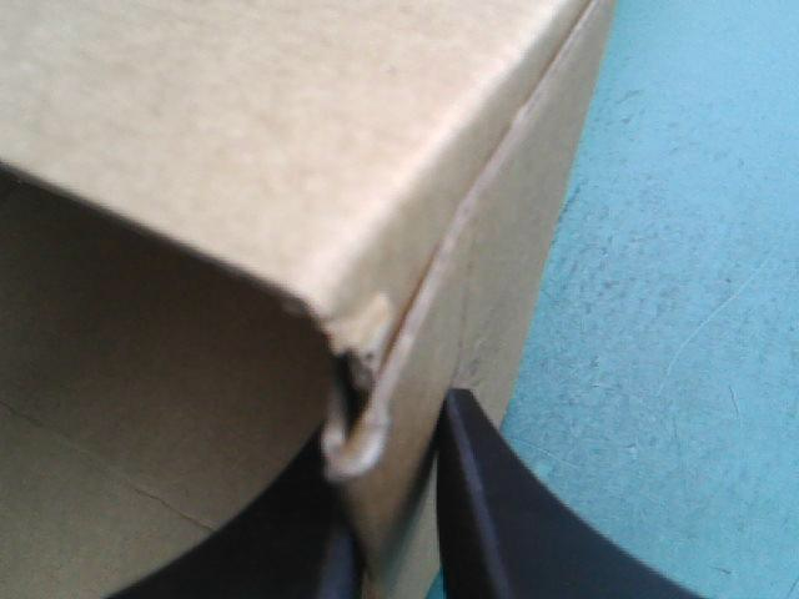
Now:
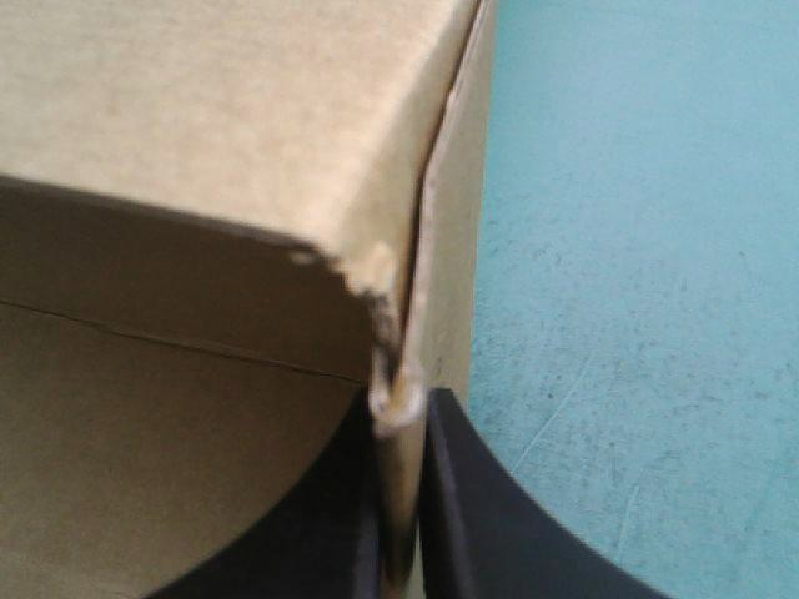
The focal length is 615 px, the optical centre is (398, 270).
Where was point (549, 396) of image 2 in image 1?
[727, 280]
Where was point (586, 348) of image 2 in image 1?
[767, 243]
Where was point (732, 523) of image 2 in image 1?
out of view
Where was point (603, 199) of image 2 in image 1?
[788, 115]
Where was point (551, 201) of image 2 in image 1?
[733, 111]
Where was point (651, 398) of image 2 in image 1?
out of view
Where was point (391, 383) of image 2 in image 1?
moved
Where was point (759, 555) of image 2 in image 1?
out of view
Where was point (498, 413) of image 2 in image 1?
[673, 289]
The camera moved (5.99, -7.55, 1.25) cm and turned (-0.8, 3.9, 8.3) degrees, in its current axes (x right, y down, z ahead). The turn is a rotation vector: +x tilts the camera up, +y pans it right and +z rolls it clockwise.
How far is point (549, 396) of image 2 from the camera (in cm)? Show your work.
Match in image 1: (727, 280)
Lens distortion: small
Corrected for the turn = (727, 280) rotated by (0.8, -3.9, -8.3) degrees = (673, 228)
Disparity in y = 228 - 396 = -168 px
Pixels from centre = 228 - 270 = -42 px
Depth = (focal length * move down - pixels from centre * move ahead) / disparity = (615 * (-7.55) - (-42) * 1.25) / (-168) = (-4643.25 - (-52.5)) / (-168) = -4590.75 / (-168) = 27.3 cm
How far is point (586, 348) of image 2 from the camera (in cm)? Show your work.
Match in image 1: (767, 243)
Lens distortion: small
Corrected for the turn = (767, 243) rotated by (0.8, -3.9, -8.3) degrees = (705, 187)
Disparity in y = 187 - 348 = -161 px
Pixels from centre = 187 - 270 = -83 px
Depth = (focal length * move down - pixels from centre * move ahead) / disparity = (615 * (-7.55) - (-83) * 1.25) / (-161) = (-4643.25 - (-103.75)) / (-161) = -4539.5 / (-161) = 28.2 cm
